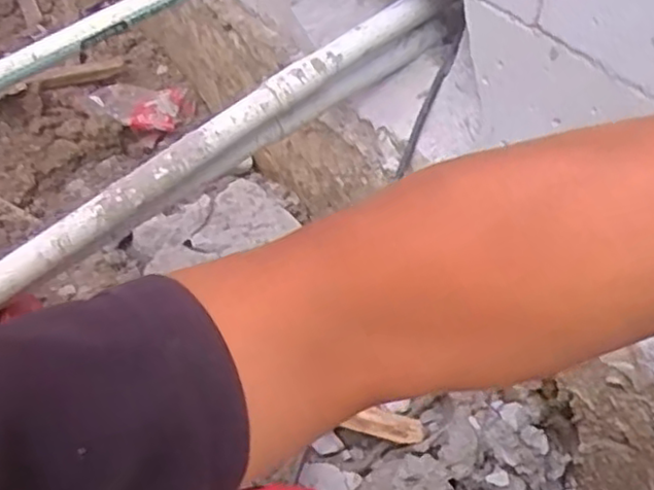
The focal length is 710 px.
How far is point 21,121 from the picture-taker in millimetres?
1163

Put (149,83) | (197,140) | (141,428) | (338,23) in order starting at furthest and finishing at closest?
(149,83), (338,23), (197,140), (141,428)

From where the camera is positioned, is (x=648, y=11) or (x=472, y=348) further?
(x=648, y=11)

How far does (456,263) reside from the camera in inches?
9.37

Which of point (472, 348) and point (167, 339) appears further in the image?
point (472, 348)

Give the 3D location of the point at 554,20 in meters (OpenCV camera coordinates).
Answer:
(0.170, -0.168, 0.538)

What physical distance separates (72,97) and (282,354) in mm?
1090

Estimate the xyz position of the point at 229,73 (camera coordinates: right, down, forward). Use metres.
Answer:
(-0.145, -0.253, 1.053)

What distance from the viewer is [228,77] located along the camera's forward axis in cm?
106.6

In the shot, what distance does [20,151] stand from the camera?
43.59 inches

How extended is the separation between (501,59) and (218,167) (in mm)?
283

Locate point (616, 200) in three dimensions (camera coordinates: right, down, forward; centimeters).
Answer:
(8.9, -1.4, 22.2)

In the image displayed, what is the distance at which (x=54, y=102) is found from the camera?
1.20 meters

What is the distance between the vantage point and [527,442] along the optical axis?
2.356 ft

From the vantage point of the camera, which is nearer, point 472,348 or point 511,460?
point 472,348

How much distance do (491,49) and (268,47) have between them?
0.38 m

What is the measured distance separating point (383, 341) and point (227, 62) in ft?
2.86

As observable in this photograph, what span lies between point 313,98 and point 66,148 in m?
0.53

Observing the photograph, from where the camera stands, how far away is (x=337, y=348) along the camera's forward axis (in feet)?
0.82

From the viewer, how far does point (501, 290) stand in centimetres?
23.8

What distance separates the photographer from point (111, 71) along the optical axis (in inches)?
48.20

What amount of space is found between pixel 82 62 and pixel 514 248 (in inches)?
44.10

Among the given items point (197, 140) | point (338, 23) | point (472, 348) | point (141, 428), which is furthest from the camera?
point (338, 23)
